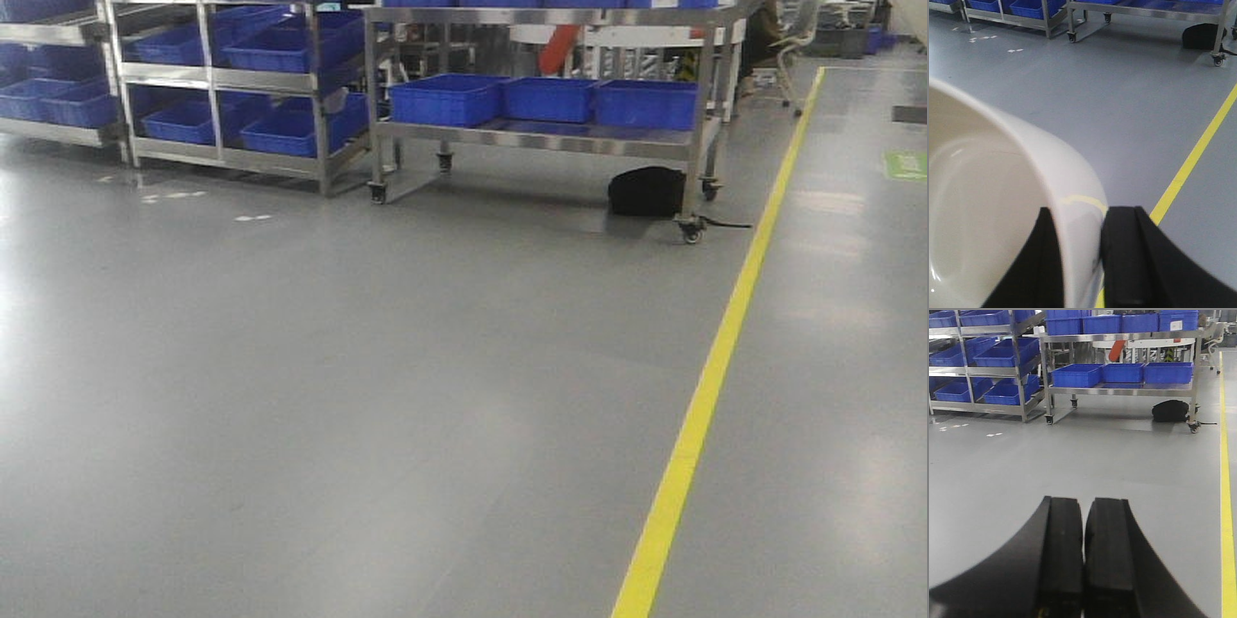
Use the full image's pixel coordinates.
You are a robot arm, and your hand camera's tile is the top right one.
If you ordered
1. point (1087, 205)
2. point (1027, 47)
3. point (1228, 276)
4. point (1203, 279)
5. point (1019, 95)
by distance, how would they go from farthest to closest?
point (1027, 47) → point (1019, 95) → point (1228, 276) → point (1087, 205) → point (1203, 279)

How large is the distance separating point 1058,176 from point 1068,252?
2.9 centimetres

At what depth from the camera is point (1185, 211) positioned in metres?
1.371

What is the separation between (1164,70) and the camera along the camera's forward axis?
242.1 centimetres

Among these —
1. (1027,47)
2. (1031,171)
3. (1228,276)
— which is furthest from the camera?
(1027,47)

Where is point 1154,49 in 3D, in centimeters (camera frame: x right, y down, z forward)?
(62.7, -92.1, 275.3)

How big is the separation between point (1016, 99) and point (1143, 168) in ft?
3.605

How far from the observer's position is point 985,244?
0.544 ft

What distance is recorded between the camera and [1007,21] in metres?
3.310

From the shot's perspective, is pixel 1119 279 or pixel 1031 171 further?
pixel 1031 171

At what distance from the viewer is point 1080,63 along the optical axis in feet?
8.598

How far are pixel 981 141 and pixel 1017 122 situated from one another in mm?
52

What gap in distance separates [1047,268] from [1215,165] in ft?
5.382

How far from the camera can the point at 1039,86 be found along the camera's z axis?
2351 mm

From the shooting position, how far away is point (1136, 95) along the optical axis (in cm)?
215.7

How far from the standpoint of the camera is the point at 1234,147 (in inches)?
65.77

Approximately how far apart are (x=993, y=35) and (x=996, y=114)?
354.6cm

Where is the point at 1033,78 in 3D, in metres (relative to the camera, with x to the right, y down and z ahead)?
(-0.387, -0.594, 2.475)

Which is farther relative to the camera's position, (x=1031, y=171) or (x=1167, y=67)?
(x=1167, y=67)

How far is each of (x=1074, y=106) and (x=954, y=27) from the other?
2373 millimetres

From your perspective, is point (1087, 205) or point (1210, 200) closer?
point (1087, 205)

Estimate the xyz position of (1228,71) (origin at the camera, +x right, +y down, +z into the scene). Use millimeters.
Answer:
(1084, -621, 2346)

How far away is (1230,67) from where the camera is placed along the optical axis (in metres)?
2.380
